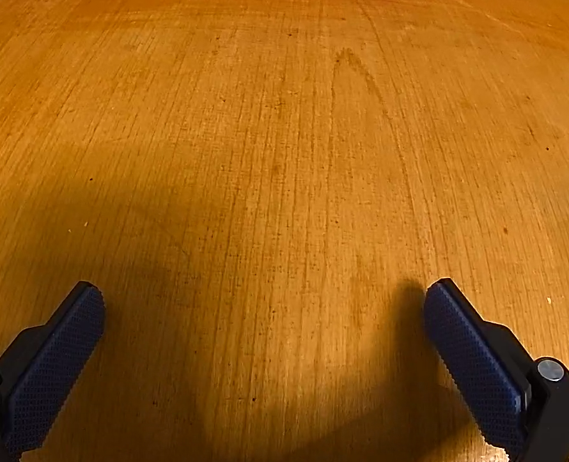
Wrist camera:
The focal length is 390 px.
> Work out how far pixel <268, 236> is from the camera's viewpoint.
Approximately 12.4cm.
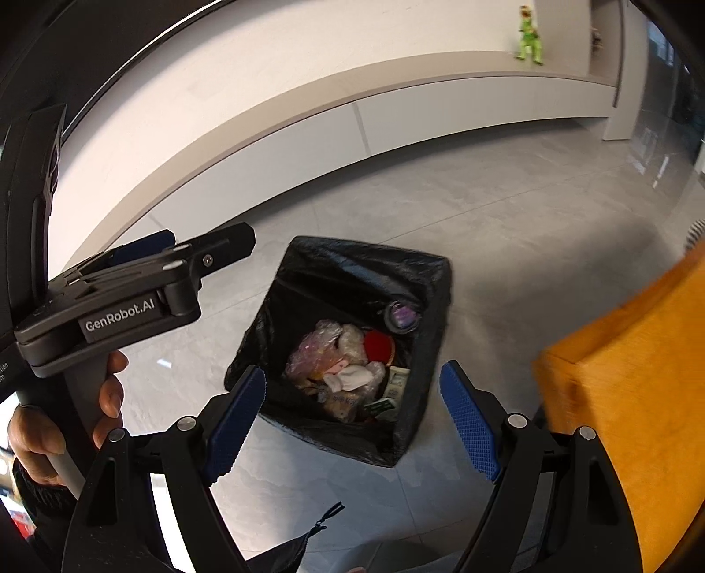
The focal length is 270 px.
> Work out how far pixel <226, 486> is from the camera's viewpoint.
Approximately 53.8cm.
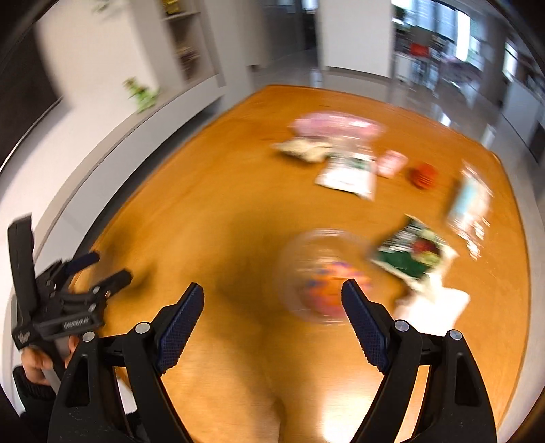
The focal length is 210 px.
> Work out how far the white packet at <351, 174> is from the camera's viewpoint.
Approximately 25.6cm.
